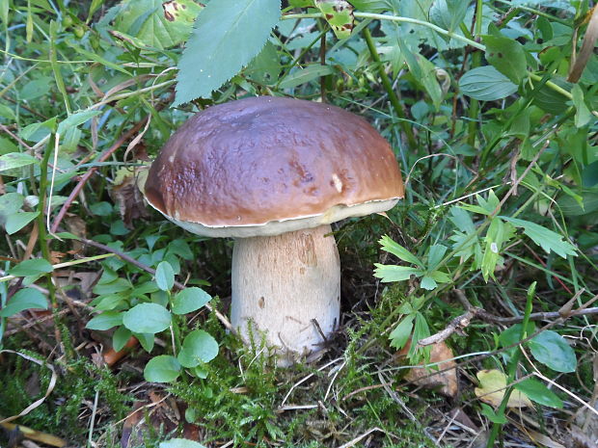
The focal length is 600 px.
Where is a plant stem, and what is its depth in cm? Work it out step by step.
Position in the image: (41, 217)
Opposite edges: (51, 136), (53, 311)
Apparent span = √((53 − 51)² + (311 − 136)²) = 175 px
Actual span ≈ 9.5 cm
Distance from the camera = focal length × actual span ÷ apparent span = 600 × 9.5 ÷ 175 = 32.6 cm
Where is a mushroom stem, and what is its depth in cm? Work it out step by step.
Position in the image: (286, 289)
Opposite edges: (281, 363), (294, 231)
Apparent span = √((294 − 281)² + (363 − 231)²) = 133 px
Actual span ≈ 8.0 cm
Distance from the camera = focal length × actual span ÷ apparent span = 600 × 8.0 ÷ 133 = 36.1 cm
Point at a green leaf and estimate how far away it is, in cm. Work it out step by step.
Position in the image: (544, 237)
Opposite edges: (501, 216), (576, 255)
Apparent span = √((576 − 501)² + (255 − 216)²) = 85 px
Actual span ≈ 3.8 cm
Distance from the camera = focal length × actual span ÷ apparent span = 600 × 3.8 ÷ 85 = 26.8 cm
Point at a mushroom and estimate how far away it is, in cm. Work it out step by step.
Position in the image: (277, 204)
Opposite edges: (252, 98), (308, 353)
Apparent span = √((308 − 252)² + (353 − 98)²) = 261 px
Actual span ≈ 13.6 cm
Distance from the camera = focal length × actual span ÷ apparent span = 600 × 13.6 ÷ 261 = 31.3 cm
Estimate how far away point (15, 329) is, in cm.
34.9
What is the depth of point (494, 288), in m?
0.382
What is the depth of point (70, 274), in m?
0.395
